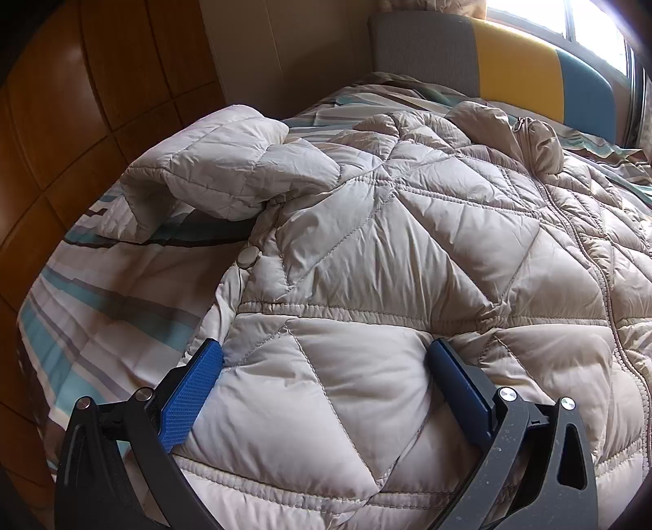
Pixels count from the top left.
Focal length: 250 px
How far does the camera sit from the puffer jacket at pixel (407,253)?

I'd say 10.8 cm.

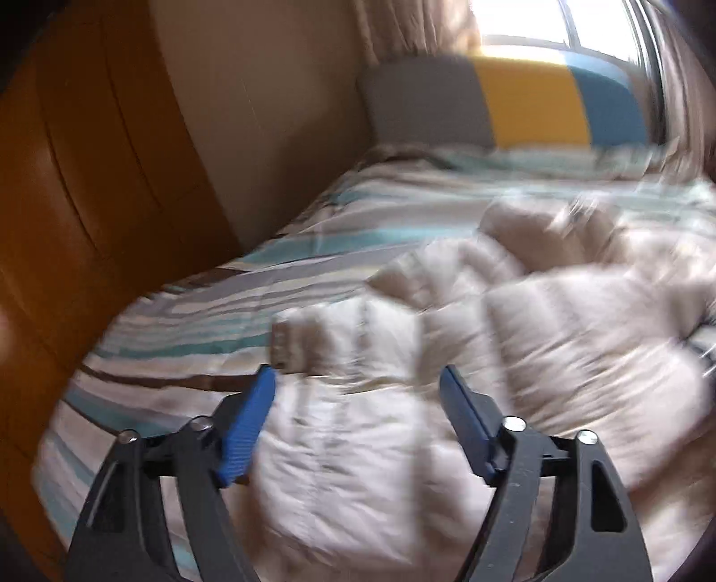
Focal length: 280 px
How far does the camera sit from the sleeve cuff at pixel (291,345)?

I'd say 16.7 cm.

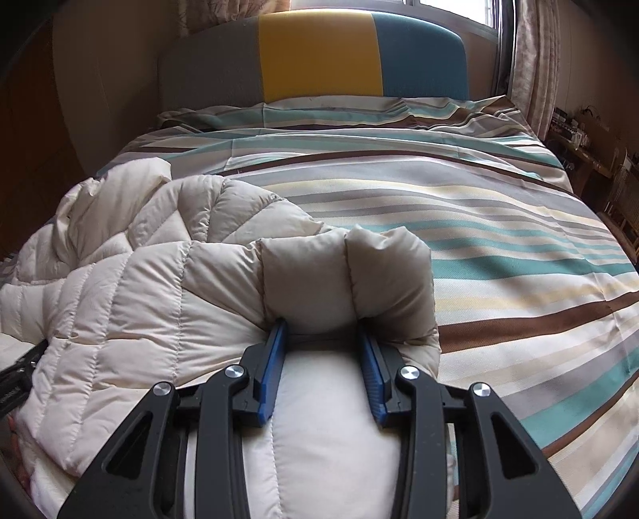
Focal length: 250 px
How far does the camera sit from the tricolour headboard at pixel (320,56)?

I'd say 56.1 cm.

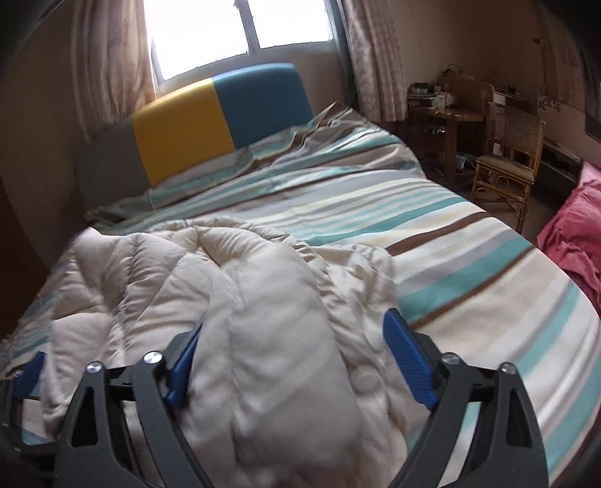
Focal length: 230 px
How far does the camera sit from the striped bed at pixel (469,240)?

I'd say 21.9 cm.

